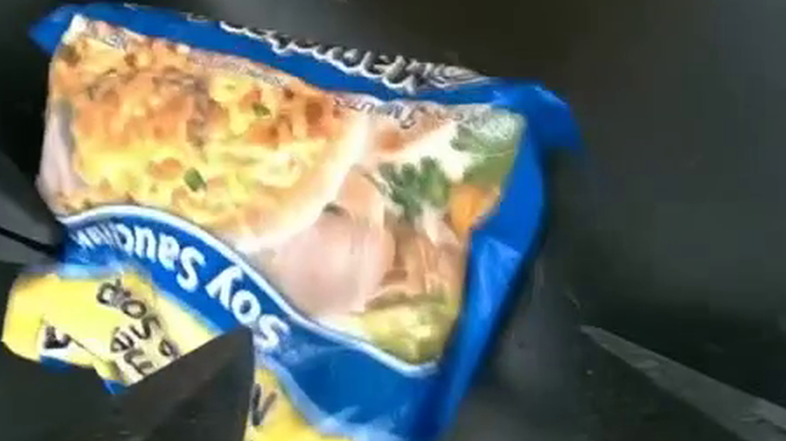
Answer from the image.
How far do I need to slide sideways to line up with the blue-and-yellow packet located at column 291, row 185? 0.027 meters left.
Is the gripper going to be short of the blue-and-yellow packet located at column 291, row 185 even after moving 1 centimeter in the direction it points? Yes
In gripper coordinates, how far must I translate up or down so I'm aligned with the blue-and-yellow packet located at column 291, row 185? 0.029 meters up.
